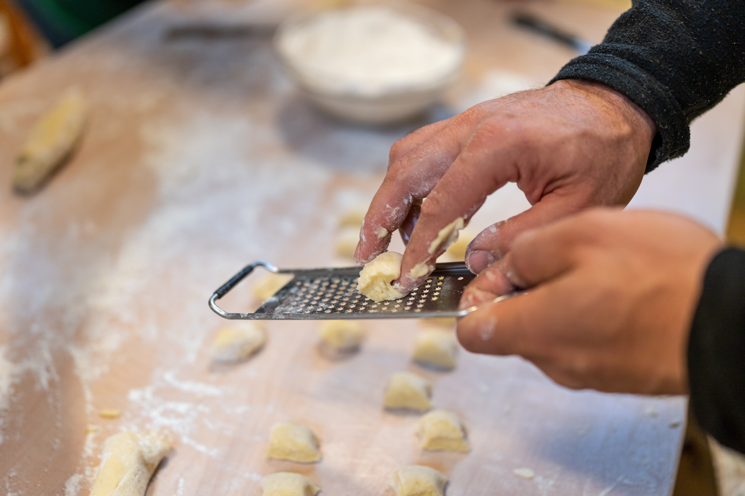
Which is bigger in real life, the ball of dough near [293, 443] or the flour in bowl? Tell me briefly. In real life, the flour in bowl.
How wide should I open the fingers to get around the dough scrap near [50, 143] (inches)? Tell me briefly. Somewhere near 1.5 inches.
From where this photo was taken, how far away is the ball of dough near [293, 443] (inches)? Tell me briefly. Approximately 15.3 inches.
